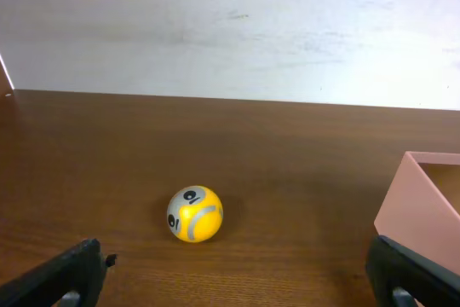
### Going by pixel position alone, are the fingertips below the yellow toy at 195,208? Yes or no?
Yes.

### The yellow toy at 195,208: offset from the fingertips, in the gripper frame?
Shift 4.3 centimetres to the left, 9.6 centimetres down and 15.1 centimetres forward.

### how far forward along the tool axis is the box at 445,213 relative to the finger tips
Around 10.0 centimetres to go.

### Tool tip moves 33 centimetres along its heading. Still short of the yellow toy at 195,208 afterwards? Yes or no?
no

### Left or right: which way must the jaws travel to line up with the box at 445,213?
My answer: right.

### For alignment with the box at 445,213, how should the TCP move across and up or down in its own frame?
To center the box at 445,213 on the tool axis, the gripper moves 16.1 centimetres to the right and 6.3 centimetres down.

